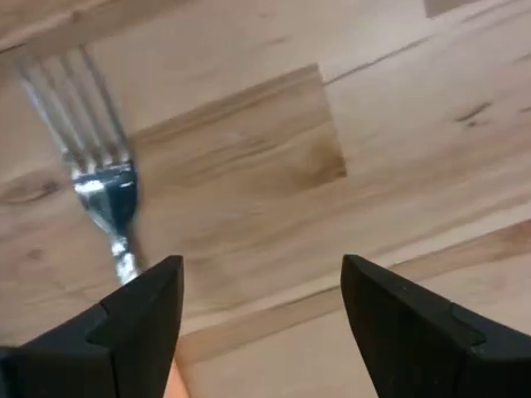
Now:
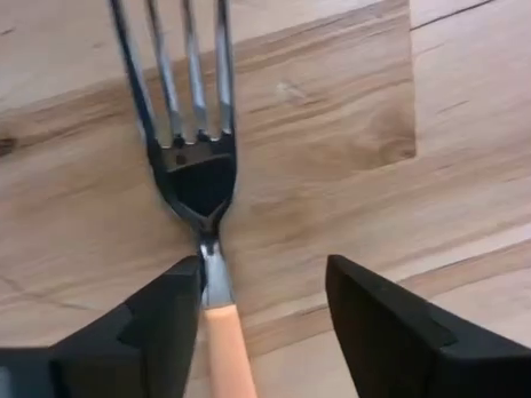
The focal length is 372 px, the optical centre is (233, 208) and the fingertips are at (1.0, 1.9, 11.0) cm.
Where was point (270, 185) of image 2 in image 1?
[233, 205]
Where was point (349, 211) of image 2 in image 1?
[301, 221]
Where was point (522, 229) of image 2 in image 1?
[461, 230]
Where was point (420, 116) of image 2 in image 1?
[345, 145]
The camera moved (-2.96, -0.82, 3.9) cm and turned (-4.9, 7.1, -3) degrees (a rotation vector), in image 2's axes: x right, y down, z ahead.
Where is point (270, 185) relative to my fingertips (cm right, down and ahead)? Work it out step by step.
Match in image 1: (233, 205)
Lens distortion: small
With the camera's turn undone = (233, 205) rotated by (4.9, -7.1, 3) degrees = (188, 172)
Parallax in x = 188 - 270 = -82 px
Pixels from centre = 188 - 233 = -45 px
Depth = (focal length * move right - pixels from centre * move ahead) / parallax = (372 * (-2.96) - (-45) * 3.9) / (-82) = (-1101.12 - (-175.5)) / (-82) = -925.62 / (-82) = 11.3 cm
Right of the camera = (x - centre x) * depth / focal length = (270 - 233) * 11.3 / 372 = 1.1 cm
Down from the camera = (y - centre y) * depth / focal length = (185 - 208) * 11.3 / 372 = -0.7 cm
From the fingertips = (right, down, depth) - fingertips = (1.1, -0.7, 11.3) - (1.0, 1.9, 11.0) = (0.1, -2.6, 0.3) cm
Between the fingers? no
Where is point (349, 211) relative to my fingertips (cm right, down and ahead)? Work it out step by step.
Match in image 1: (301, 221)
Lens distortion: small
With the camera's turn undone = (301, 221) rotated by (4.9, -7.1, 3) degrees = (254, 191)
Parallax in x = 254 - 349 = -95 px
Pixels from centre = 254 - 233 = 21 px
Depth = (focal length * move right - pixels from centre * move ahead) / parallax = (372 * (-2.96) - 21 * 3.9) / (-95) = (-1101.12 - 81.9) / (-95) = -1183.02 / (-95) = 12.5 cm
Right of the camera = (x - centre x) * depth / focal length = (349 - 233) * 12.5 / 372 = 3.9 cm
Down from the camera = (y - centre y) * depth / focal length = (211 - 208) * 12.5 / 372 = 0.1 cm
From the fingertips = (right, down, depth) - fingertips = (3.9, 0.1, 12.5) - (1.0, 1.9, 11.0) = (2.9, -1.8, 1.5) cm
Between the fingers? no
